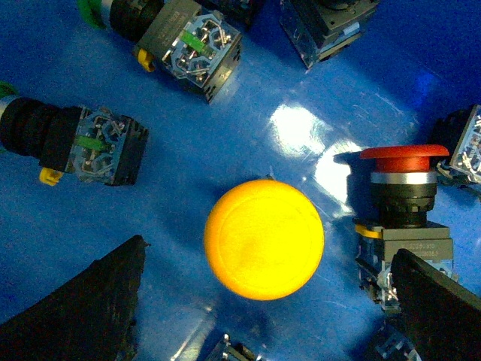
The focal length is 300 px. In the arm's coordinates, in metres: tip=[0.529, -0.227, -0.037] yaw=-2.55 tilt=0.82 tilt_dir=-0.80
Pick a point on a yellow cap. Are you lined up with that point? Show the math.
Yellow cap: pixel (263, 238)
Spot straight below the gripper: (266, 248)
Error right in the image ~ 0.000 m
Error up in the image ~ 0.002 m
Image right, in the arm's axes = (cos(yaw), sin(yaw)) = (cos(-2.55), sin(-2.55)) = (-0.830, -0.558)
Image up, in the arm's axes = (-sin(yaw), cos(yaw)) = (0.558, -0.830)
Move = error right * image right + error up * image up = 0.000 * (-0.830, -0.558) + 0.002 * (0.558, -0.830) = (0.001, -0.002) m
Goal = tip + move = (0.529, -0.227) + (0.001, -0.002) = (0.530, -0.229) m
Distance to move = sqrt(0.001**2 + (-0.002)**2) = 0.002 m
Lined up (within 0.02 m)? 0.002 < 0.02, so yes
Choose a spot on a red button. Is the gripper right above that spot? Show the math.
Red button: pixel (403, 161)
Spot straight below the gripper: (266, 248)
Error right in the image ~ 0.059 m
Error up in the image ~ 0.041 m
Image right, in the arm's axes = (cos(yaw), sin(yaw)) = (cos(-2.55), sin(-2.55)) = (-0.830, -0.558)
Image up, in the arm's axes = (-sin(yaw), cos(yaw)) = (0.558, -0.830)
Move = error right * image right + error up * image up = 0.059 * (-0.830, -0.558) + 0.041 * (0.558, -0.830) = (-0.026, -0.067) m
Goal = tip + move = (0.529, -0.227) + (-0.026, -0.067) = (0.503, -0.294) m
Distance to move = sqrt((-0.026)**2 + (-0.067)**2) = 0.072 m
Lined up (within 0.02 m)? 0.072 >= 0.02, so no
